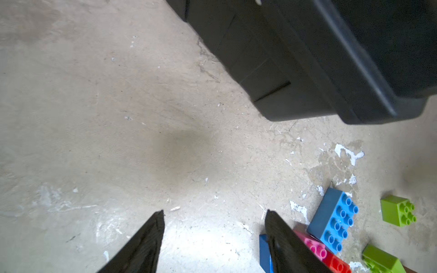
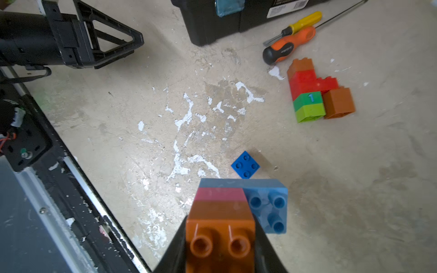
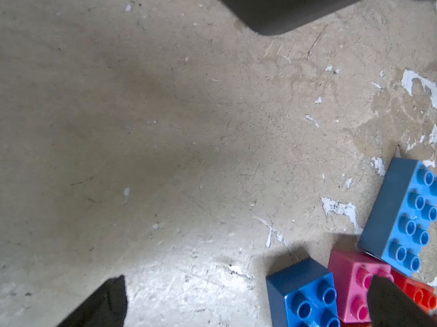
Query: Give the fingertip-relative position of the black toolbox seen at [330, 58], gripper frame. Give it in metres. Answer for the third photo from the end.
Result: Right 0.057 meters, up 0.085 meters, forward 0.022 meters
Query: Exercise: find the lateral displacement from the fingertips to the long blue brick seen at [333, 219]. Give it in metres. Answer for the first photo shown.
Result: Right 0.139 meters
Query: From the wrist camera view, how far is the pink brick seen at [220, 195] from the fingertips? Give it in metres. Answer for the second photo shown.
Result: ~0.016 meters
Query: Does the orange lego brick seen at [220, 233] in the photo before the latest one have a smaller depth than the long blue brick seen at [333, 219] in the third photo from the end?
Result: Yes
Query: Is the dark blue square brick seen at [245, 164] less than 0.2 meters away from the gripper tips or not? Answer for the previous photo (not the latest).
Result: Yes
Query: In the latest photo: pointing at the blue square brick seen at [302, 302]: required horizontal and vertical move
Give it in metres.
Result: Right 0.026 meters, down 0.044 meters
